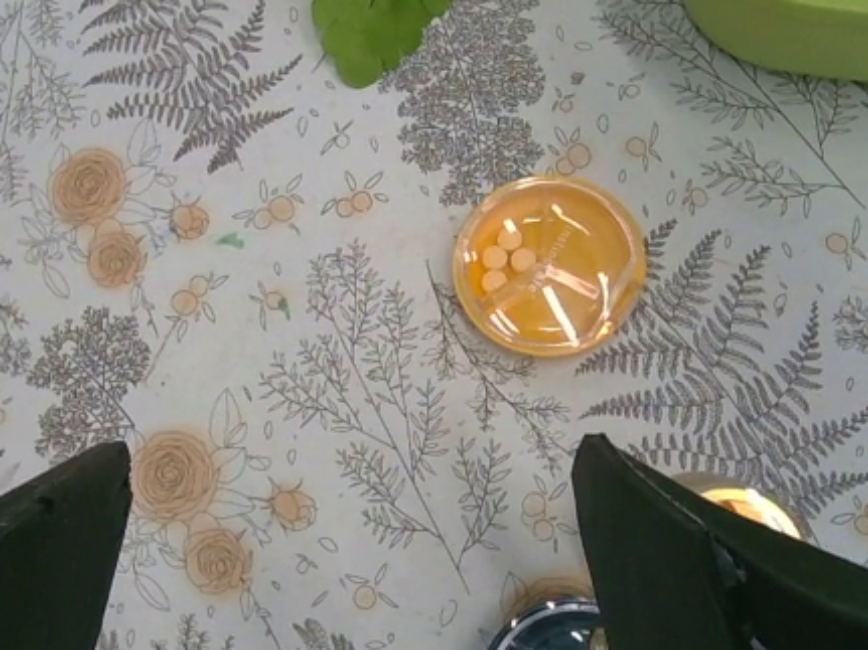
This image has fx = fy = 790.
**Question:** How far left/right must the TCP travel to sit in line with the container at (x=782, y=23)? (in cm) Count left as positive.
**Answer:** -15.1

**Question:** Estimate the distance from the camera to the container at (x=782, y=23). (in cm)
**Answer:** 27.9

